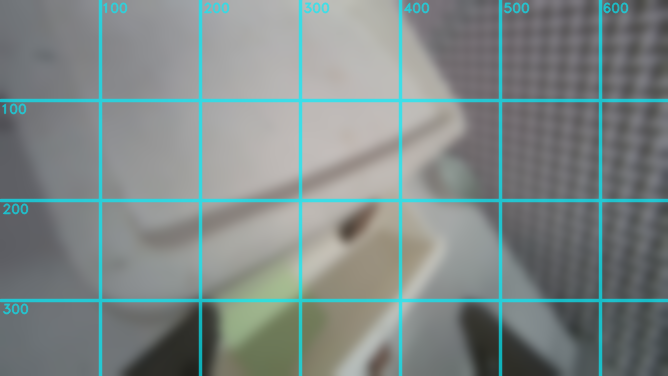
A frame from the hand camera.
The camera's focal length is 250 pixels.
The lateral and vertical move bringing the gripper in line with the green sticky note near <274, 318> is 49 millimeters left and 127 millimeters down.
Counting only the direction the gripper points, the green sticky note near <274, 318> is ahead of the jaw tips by 82 millimeters.
